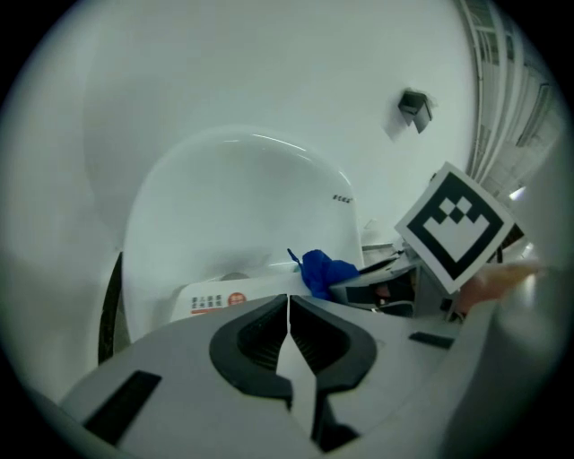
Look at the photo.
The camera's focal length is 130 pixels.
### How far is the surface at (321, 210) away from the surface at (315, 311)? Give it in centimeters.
18.7 centimeters.

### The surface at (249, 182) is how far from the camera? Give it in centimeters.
15.2 centimeters.

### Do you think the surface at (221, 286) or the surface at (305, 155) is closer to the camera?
The surface at (221, 286).

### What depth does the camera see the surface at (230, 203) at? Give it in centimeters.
14.8 centimeters.

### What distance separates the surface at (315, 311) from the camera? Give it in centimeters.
7.4 centimeters.

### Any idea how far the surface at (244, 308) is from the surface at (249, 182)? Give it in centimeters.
13.1 centimeters.

